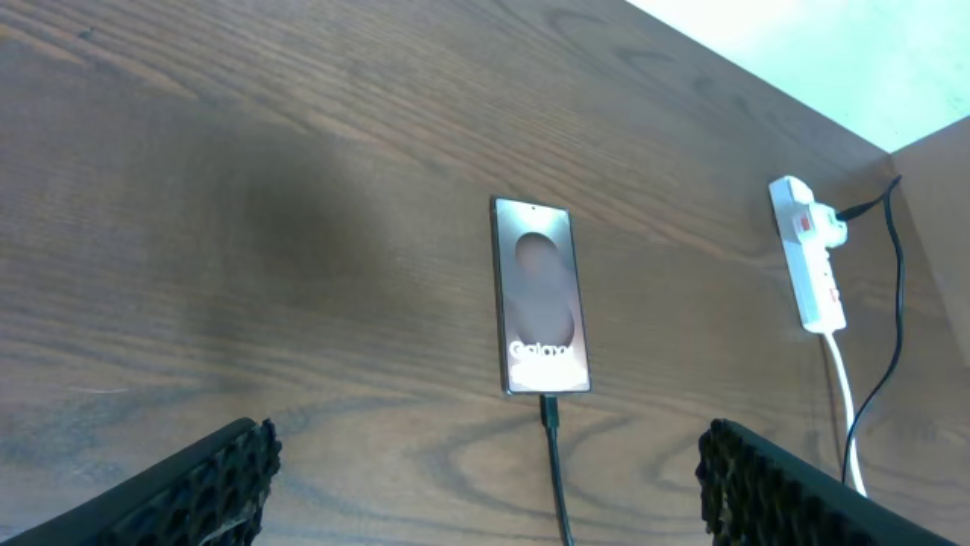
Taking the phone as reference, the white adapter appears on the right side in the photo.
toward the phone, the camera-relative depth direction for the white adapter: closer
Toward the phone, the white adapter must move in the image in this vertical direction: down.
